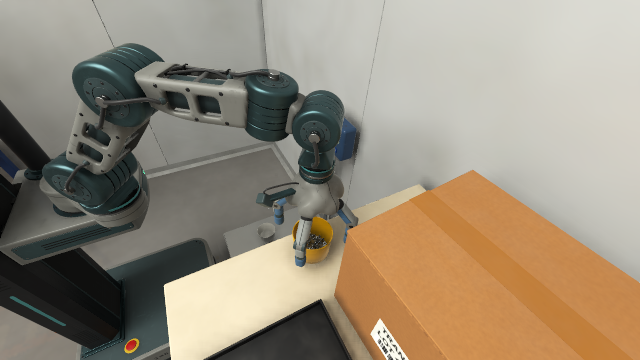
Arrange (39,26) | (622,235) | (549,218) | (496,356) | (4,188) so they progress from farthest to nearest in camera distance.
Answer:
(39,26)
(4,188)
(549,218)
(622,235)
(496,356)

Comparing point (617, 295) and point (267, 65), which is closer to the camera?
point (617, 295)

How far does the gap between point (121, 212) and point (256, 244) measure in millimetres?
972

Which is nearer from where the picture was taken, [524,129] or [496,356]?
[496,356]

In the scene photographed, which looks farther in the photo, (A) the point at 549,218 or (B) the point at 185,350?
(A) the point at 549,218

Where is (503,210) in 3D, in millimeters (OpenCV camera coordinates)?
(304, 51, 427)

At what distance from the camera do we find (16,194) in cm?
68.9

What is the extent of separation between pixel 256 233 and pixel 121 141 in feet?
3.907

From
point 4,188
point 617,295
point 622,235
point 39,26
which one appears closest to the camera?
point 617,295

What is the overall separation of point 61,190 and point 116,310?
2.465ft

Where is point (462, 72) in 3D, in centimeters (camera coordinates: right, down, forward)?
(33.2, -25.1, 60.2)

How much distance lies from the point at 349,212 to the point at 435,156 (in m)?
0.398

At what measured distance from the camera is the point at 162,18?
1.423 meters

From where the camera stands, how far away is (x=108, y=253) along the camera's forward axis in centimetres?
148.5

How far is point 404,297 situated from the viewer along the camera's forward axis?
31.4 cm

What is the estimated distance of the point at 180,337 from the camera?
0.470 metres

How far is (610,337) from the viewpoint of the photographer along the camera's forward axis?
0.294m

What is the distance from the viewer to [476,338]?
286 millimetres

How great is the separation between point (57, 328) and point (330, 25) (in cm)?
137.4

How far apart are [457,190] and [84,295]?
1.133 metres

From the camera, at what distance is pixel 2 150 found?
146.0 cm

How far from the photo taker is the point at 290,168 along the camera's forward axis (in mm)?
2059

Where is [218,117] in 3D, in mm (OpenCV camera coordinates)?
(-144, -89, 366)
